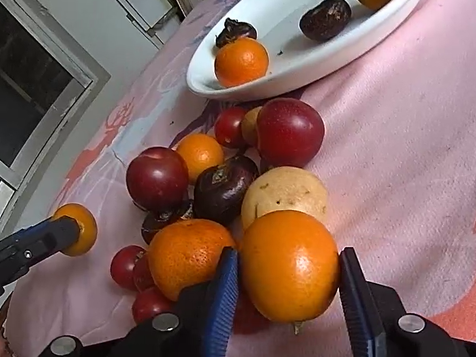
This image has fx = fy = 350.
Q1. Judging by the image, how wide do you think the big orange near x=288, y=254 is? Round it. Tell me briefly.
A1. Probably around 3 cm.

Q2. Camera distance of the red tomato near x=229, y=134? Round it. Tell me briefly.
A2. 24 cm, roughly.

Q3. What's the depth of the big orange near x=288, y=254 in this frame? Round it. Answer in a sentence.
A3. It's 11 cm away.

